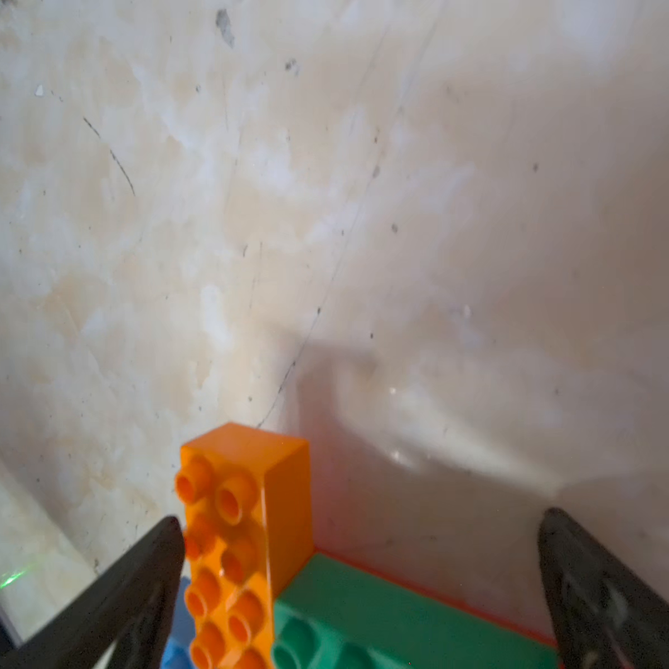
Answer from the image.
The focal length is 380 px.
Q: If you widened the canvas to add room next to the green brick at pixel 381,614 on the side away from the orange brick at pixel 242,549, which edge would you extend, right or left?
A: Right
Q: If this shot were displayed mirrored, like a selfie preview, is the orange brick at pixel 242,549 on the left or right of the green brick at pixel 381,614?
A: Right
